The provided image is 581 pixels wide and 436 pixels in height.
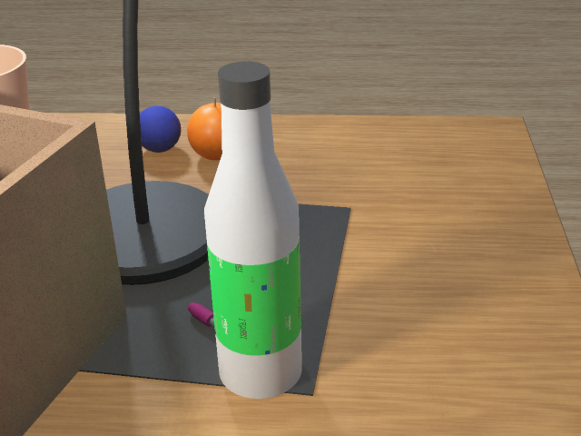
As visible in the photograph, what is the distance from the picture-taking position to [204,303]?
681 millimetres

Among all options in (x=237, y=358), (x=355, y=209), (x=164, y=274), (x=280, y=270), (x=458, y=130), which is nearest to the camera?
(x=280, y=270)

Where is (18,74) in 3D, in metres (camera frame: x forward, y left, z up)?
(0.813, 0.260, 0.137)

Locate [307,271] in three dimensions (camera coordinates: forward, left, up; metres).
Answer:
(0.714, -0.014, -0.045)

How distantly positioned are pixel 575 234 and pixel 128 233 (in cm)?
148.6

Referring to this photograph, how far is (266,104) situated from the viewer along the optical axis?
49.3 cm

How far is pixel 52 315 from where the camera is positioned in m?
0.574

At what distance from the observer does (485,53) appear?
290.4 centimetres

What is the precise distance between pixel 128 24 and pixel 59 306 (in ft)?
0.734

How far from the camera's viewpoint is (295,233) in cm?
53.9

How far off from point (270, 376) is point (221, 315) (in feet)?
0.186

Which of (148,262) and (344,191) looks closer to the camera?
(148,262)

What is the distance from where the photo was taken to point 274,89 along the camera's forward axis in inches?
106.13

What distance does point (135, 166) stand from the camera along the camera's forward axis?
0.716 metres

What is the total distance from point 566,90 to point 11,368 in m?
2.391

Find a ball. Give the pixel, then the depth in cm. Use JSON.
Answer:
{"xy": [159, 129], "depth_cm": 86.6}

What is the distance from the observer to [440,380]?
606mm

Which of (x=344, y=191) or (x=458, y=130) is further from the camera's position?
(x=458, y=130)
